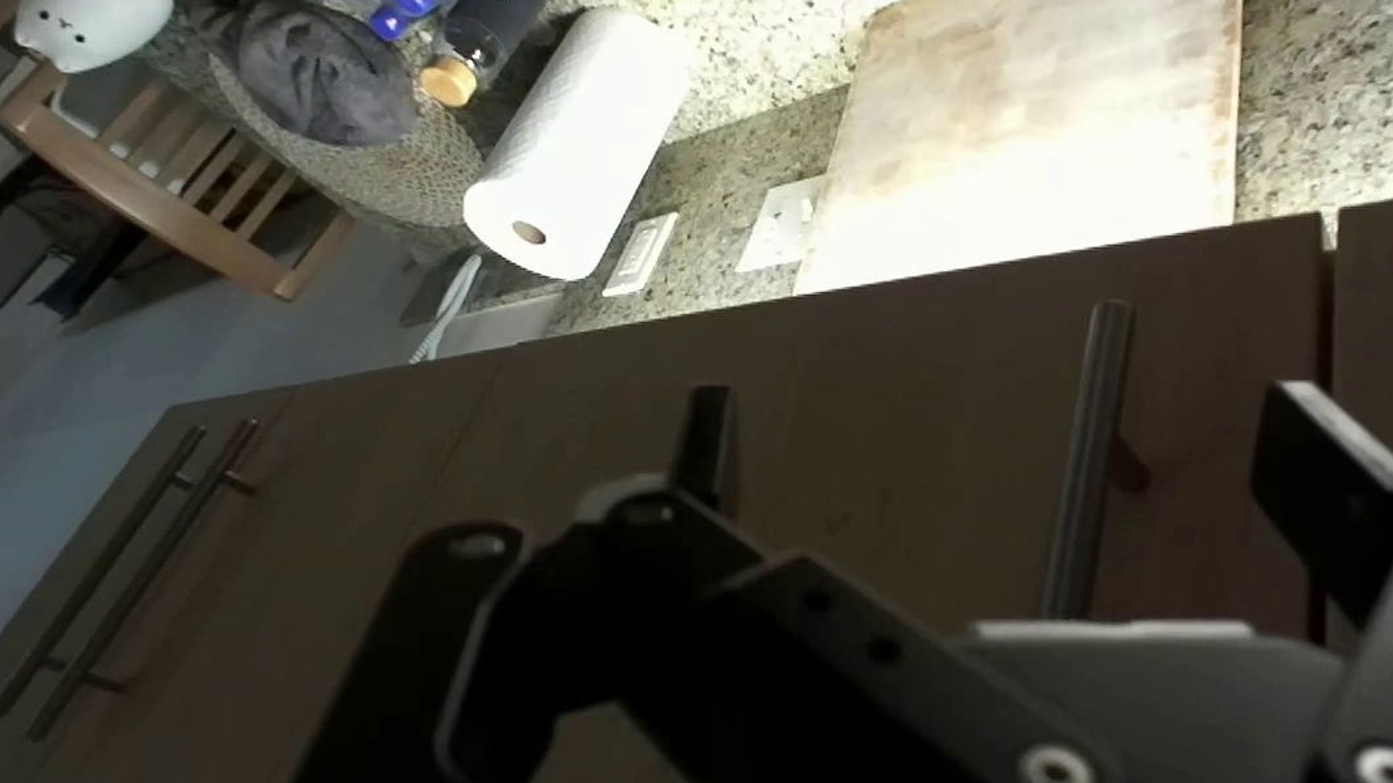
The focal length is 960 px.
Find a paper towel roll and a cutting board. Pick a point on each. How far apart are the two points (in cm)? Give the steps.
Paper towel roll: pixel (547, 200), depth: about 100.9 cm
Cutting board: pixel (1036, 139), depth: about 78.0 cm
Offset in the image plane: about 46.3 cm
Depth offset = 100.9 - 78.0 = 22.9 cm
Distance = sqrt(offset in the image plane^2 + depth offset^2) = sqrt(46.3^2 + 22.9^2) = 51.7 cm
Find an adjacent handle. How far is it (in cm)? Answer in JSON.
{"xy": [76, 676], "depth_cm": 56.0}
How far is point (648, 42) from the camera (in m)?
1.12
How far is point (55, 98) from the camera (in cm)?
145.5
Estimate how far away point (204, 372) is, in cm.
208.5
